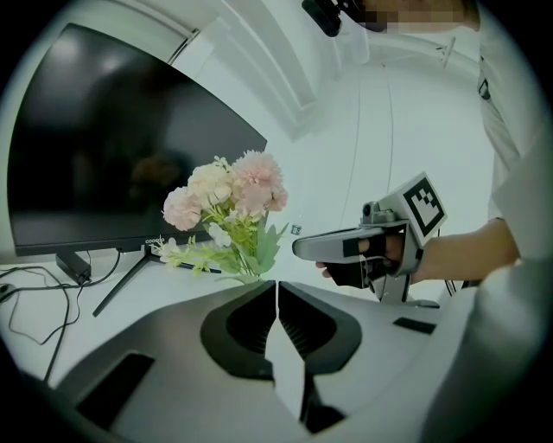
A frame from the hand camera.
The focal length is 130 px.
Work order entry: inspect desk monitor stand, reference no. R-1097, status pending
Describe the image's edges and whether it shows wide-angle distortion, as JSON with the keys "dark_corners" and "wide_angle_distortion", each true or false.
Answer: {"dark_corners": true, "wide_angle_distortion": true}
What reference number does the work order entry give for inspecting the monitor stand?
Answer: The reference number is R-1097.
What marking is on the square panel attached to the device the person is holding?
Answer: A black and white blocky marker
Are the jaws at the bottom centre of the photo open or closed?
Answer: Closed or nearly closed
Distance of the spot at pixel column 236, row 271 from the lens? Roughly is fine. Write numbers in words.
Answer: Sixteen centimetres.
